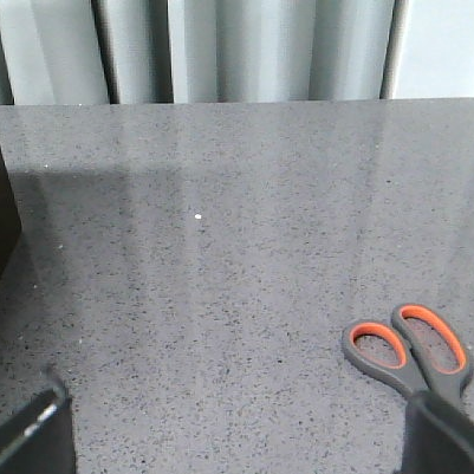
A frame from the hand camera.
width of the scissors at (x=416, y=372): 8 cm
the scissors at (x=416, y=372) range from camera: 36 cm
